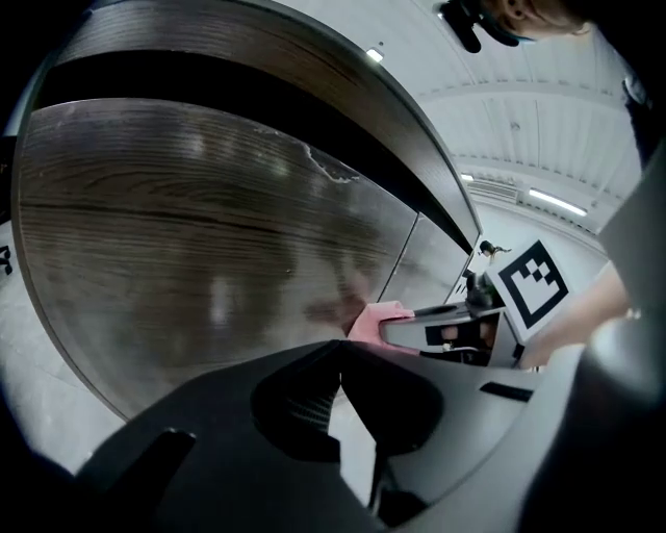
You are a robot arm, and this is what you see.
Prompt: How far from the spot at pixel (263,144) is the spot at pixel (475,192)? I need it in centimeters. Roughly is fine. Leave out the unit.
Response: 495

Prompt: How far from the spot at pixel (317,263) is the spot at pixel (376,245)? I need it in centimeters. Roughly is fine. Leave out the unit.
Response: 7

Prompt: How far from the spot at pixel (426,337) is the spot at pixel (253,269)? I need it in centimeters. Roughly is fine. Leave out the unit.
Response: 16

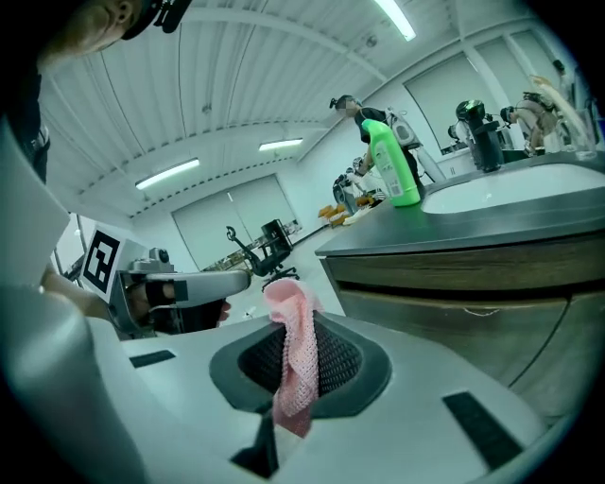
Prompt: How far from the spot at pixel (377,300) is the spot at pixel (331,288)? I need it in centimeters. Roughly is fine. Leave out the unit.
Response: 136

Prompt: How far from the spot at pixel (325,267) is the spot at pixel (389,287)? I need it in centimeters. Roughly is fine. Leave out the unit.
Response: 13

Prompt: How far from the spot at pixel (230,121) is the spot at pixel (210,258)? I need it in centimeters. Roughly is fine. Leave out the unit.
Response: 330

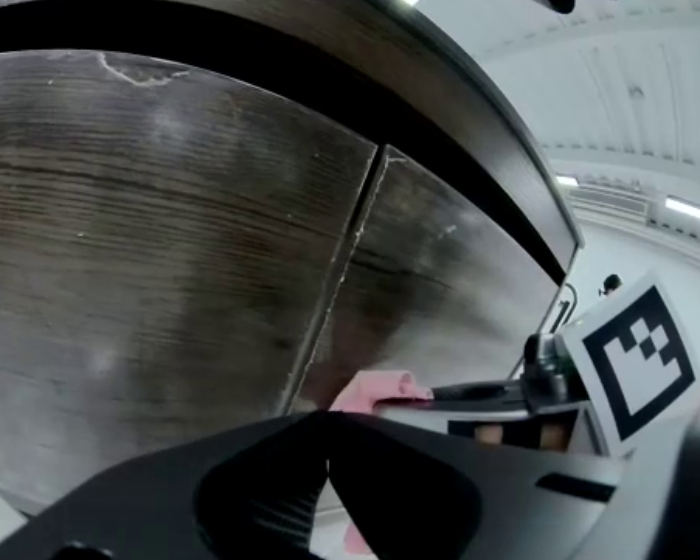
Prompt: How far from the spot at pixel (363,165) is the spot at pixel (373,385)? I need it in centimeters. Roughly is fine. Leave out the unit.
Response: 14

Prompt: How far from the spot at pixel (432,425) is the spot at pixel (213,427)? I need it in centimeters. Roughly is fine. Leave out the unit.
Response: 15

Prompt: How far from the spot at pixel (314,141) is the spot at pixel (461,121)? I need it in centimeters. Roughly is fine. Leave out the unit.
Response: 10

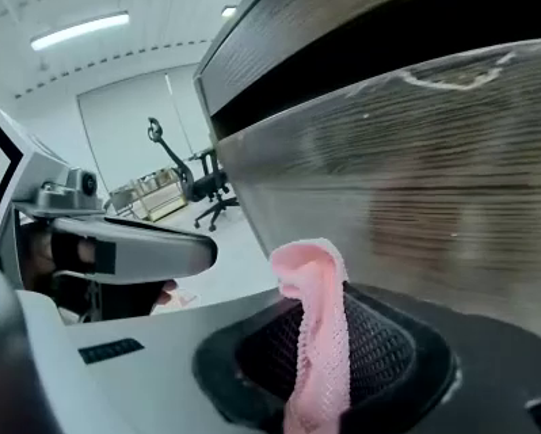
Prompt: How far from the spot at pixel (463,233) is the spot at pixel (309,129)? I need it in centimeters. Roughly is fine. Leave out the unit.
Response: 11

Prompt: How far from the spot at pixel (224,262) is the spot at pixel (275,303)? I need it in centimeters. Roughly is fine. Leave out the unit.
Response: 137

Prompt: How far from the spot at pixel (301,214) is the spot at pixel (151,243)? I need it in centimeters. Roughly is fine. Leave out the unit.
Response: 11

